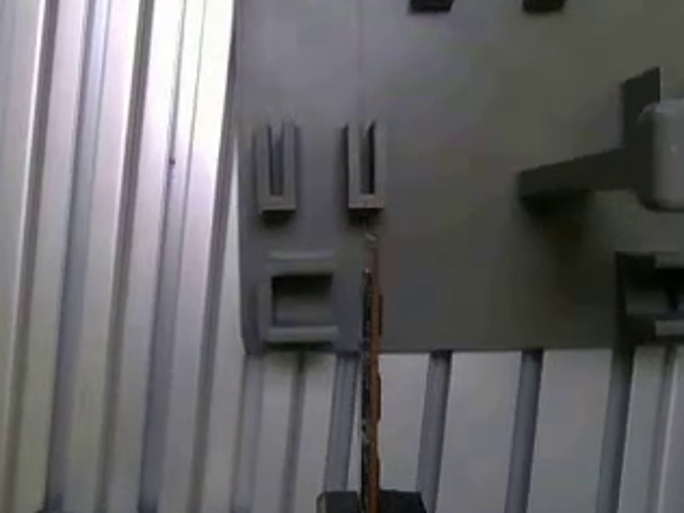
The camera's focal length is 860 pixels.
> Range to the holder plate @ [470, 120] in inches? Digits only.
14.0
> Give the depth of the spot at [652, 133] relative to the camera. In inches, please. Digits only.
8.9
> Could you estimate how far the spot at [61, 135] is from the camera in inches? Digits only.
13.8
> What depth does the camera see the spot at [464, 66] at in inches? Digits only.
14.0
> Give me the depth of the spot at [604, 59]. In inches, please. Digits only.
14.1
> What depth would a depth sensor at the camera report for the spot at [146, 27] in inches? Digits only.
13.9
